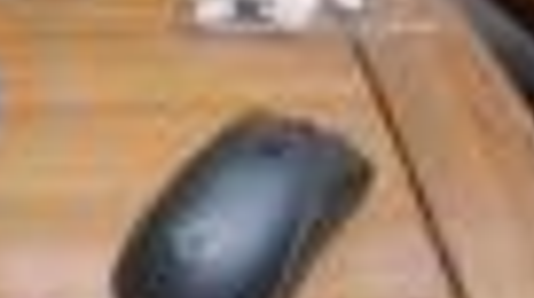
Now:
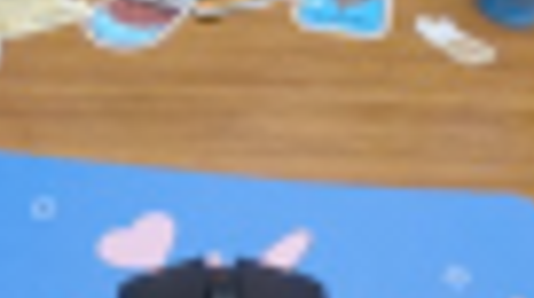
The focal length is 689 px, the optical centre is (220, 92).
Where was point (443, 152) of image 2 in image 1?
out of view
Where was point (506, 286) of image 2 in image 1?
out of view
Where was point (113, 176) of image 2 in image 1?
out of view
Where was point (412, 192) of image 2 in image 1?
out of view
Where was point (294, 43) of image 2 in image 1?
out of view
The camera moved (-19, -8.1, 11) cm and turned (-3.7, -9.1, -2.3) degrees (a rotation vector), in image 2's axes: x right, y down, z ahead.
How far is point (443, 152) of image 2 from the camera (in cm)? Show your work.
Same point in image 1: out of view, so can't triangulate
Estimated depth ≈ 27.2 cm
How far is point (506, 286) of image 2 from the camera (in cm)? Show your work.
Same point in image 1: out of view, so can't triangulate
Estimated depth ≈ 21.9 cm
